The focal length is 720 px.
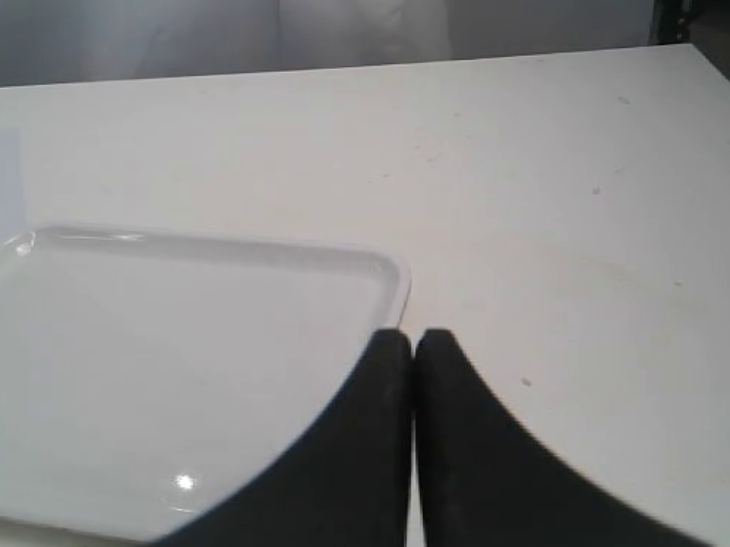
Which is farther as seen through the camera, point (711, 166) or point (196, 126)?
point (196, 126)

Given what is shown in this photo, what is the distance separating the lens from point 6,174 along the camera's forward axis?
0.55 meters

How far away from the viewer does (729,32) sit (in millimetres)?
2975

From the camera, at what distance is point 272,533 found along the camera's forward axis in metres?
0.06

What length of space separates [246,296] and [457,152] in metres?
0.21

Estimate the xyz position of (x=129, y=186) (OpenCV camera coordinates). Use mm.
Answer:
(-170, -63, 529)

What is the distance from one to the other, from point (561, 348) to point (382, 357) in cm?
28.7

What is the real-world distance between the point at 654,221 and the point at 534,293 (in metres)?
0.11

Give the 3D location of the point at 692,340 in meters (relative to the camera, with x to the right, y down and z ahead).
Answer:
(0.169, 0.034, 0.370)

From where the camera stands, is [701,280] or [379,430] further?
[701,280]

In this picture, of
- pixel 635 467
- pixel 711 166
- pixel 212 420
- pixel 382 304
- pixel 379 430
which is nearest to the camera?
pixel 379 430

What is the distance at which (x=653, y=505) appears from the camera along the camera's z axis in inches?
11.76

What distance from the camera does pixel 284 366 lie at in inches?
14.73

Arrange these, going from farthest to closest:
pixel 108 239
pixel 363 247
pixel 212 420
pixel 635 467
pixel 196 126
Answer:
pixel 196 126 → pixel 108 239 → pixel 363 247 → pixel 212 420 → pixel 635 467

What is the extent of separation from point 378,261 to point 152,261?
14.1 cm

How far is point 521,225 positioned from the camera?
0.46 meters

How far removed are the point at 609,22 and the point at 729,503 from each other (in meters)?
0.67

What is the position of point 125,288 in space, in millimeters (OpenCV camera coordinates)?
(-140, 8, 433)

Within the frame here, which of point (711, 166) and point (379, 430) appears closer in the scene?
point (379, 430)

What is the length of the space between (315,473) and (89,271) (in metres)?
0.41

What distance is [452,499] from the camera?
69 millimetres

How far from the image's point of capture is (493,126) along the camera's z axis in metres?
0.58

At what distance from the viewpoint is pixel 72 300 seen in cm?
42.8
